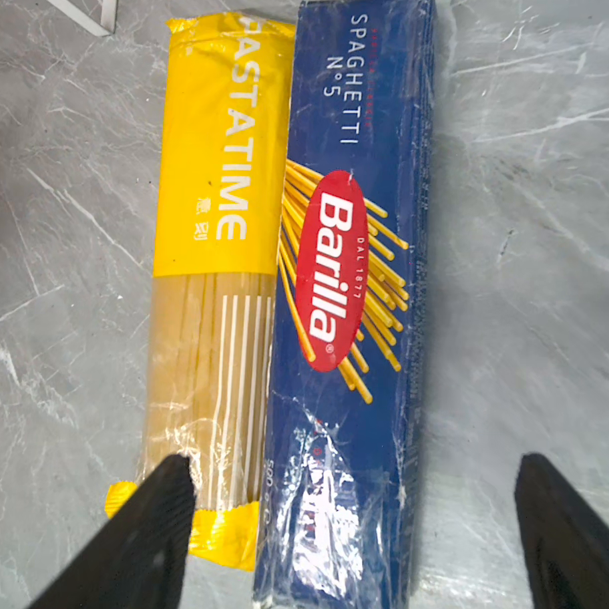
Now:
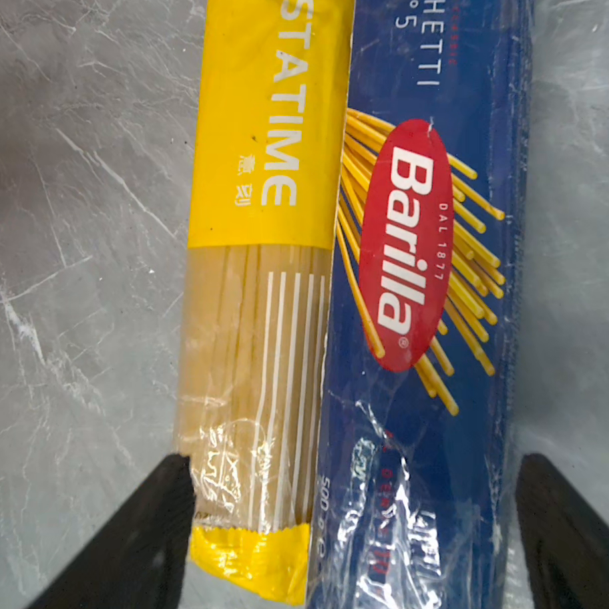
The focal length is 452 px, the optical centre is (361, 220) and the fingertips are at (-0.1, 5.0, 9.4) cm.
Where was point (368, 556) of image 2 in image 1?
[304, 518]
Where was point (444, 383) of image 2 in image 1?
[361, 379]
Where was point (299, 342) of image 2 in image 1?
[249, 353]
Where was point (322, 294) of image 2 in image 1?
[267, 312]
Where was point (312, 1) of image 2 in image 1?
[258, 67]
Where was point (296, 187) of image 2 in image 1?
[246, 224]
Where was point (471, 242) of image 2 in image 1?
[383, 268]
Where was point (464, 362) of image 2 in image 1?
[376, 362]
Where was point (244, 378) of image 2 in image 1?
[204, 385]
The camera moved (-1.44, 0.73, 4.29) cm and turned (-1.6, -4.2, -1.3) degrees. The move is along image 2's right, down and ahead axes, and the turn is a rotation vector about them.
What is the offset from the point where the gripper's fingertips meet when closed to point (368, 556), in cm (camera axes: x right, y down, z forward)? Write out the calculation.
Same point in image 1: (304, 518)
Lens distortion: small
Corrected for the turn = (304, 518) rotated by (1.6, 4.2, 1.3) degrees = (332, 497)
Shift in y = 497 − 556 = -59 px
Pixels from centre = 497 − 220 = 277 px
Depth = (focal length × move down − pixels from centre × move ahead) / shift = (452 × 0.73 − 277 × 4.29) / (-59) = (329.96 − 1188.33) / (-59) = -858.37 / (-59) = 14.5 cm
Right of the camera ≈ 0.3 cm
Down from the camera ≈ 10.1 cm
From the fingertips = (right, down, depth) − fingertips = (0.3, 10.1, 14.5) − (-0.1, 5.0, 9.4) = (0.4, 5.1, 5.1) cm
Between the fingers? no
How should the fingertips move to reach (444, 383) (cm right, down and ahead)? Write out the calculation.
Same point in image 1: (361, 379)
Lens distortion: small
Corrected for the turn = (361, 379) rotated by (1.6, 4.2, 1.3) degrees = (391, 366)
Shift in x = 391 − 444 = -53 px
Pixels from centre = 391 − 361 = 30 px
Depth = (focal length × move right − pixels from centre × move ahead) / shift = (452 × (-1.44) − 30 × 4.29) / (-53) = (-650.88 − 128.7) / (-53) = -779.58 / (-53) = 14.7 cm
Right of the camera ≈ 2.7 cm
Down from the camera ≈ 5.0 cm
From the fingertips = (right, down, depth) − fingertips = (2.7, 5.0, 14.7) − (-0.1, 5.0, 9.4) = (2.8, 0.0, 5.3) cm
Between the fingers? no
